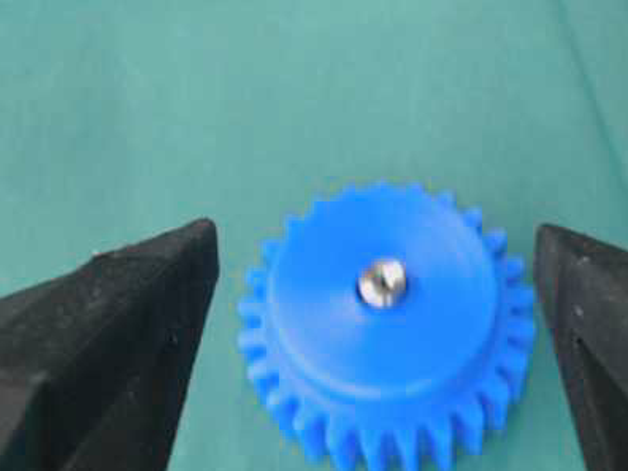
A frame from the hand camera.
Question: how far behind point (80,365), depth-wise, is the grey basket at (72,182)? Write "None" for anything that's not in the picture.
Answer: None

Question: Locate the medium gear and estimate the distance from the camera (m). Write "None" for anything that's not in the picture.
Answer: (386,332), 0.256 metres

